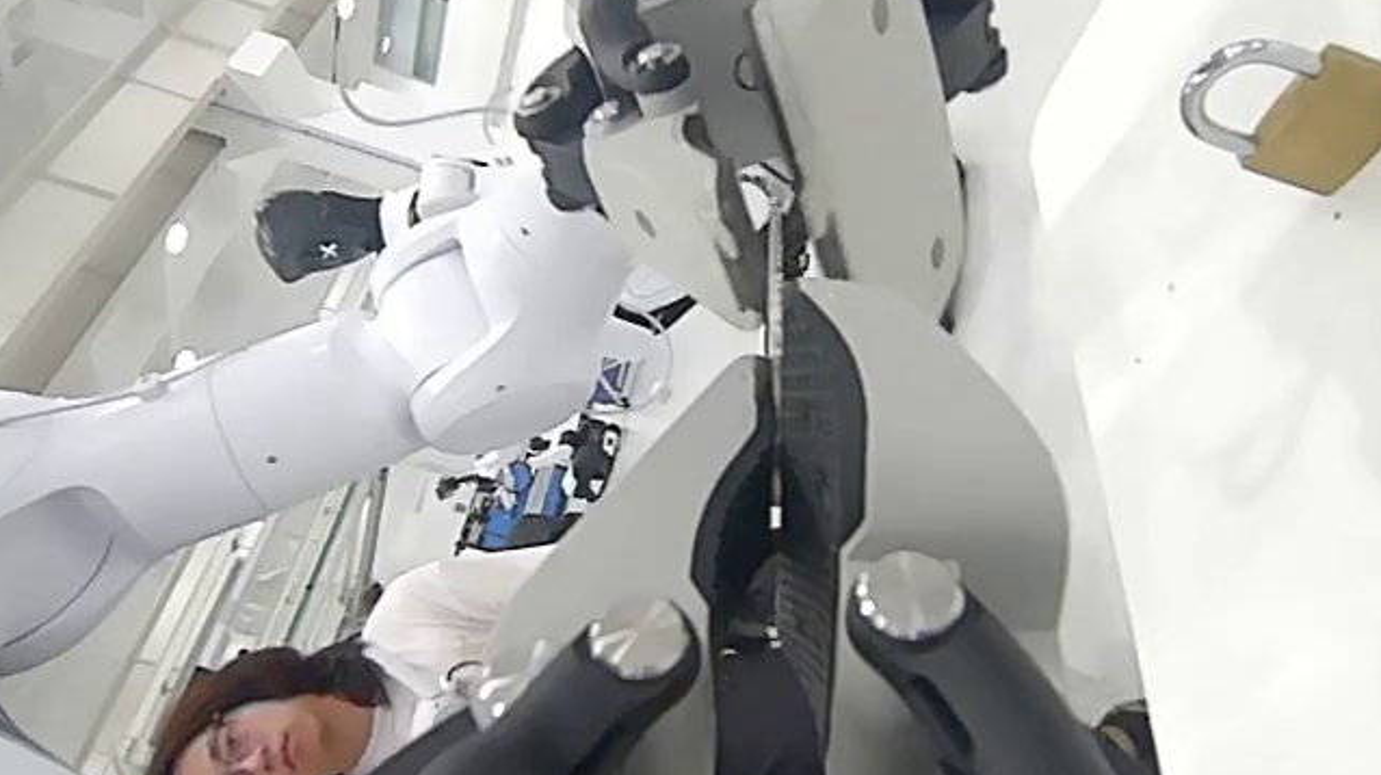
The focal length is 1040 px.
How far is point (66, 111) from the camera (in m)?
4.52
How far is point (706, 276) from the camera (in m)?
0.15
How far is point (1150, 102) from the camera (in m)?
0.46
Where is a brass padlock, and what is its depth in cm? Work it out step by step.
Pixel: (1347, 104)
Edge pixels: (1271, 177), (1316, 55)
Size in the image = √((1316 - 1271)² + (177 - 55)²) = 130 px
Actual size ≈ 3.8 cm
Depth = focal length × actual size / size in the image = 1040 × 3.8 / 130 = 30.4 cm
